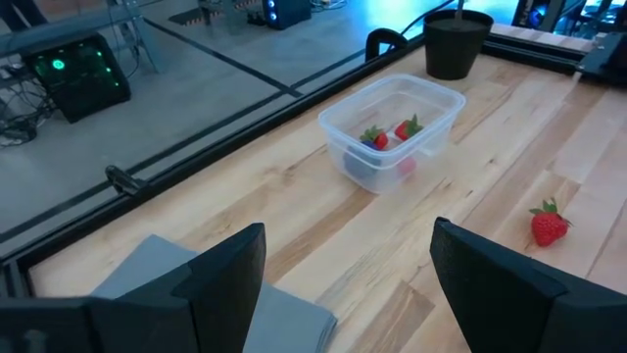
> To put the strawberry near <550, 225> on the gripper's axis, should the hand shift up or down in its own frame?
Down.
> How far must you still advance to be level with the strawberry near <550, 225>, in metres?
Around 0.199 metres.
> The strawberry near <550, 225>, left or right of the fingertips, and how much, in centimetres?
Right: 23.5 centimetres.
